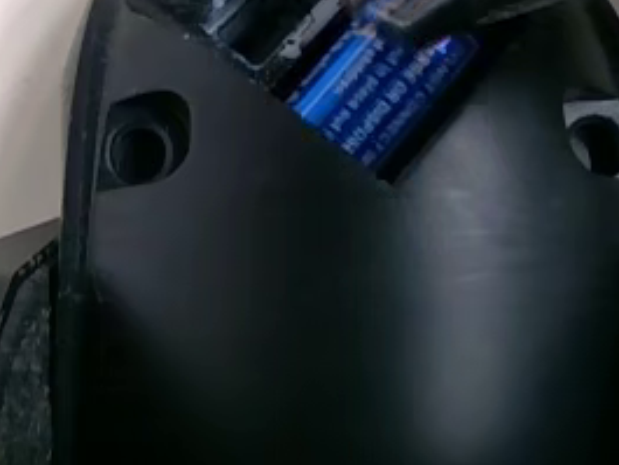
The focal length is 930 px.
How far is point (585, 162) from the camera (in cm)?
8.5
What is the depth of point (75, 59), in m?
0.09
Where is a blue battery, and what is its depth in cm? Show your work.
Location: (379, 89)
Endpoints: (342, 37), (431, 112)
Apparent size = sqrt((431 - 342)**2 + (112 - 37)**2) = 116 px
Actual size ~ 1.0 cm
Depth = focal length * actual size / apparent size = 930 * 1.0 / 116 = 8.0 cm
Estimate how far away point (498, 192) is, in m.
0.08
